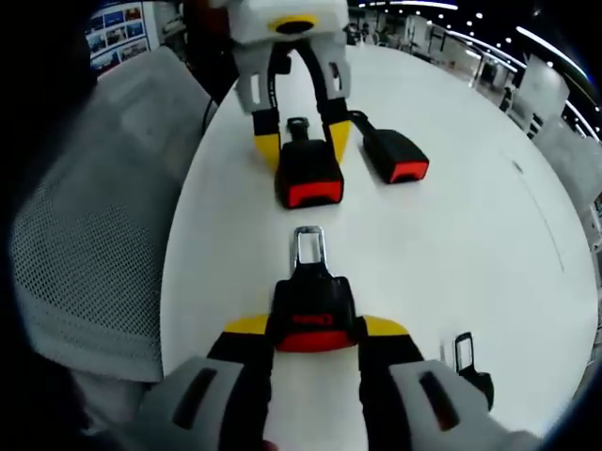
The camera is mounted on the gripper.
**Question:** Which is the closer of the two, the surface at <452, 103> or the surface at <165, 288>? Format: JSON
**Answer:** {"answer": "surface at <165, 288>"}

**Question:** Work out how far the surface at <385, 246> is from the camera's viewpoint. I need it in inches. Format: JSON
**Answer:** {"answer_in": 6.1}

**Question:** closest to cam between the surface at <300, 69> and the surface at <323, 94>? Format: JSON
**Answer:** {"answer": "surface at <323, 94>"}

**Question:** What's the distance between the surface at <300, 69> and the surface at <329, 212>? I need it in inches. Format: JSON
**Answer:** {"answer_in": 19.3}

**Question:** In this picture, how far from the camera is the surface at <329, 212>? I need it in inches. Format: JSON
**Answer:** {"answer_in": 6.8}

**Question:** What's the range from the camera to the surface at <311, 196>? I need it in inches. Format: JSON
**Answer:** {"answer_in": 6.3}

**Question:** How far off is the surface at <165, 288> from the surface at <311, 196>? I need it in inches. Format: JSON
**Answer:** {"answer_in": 6.0}

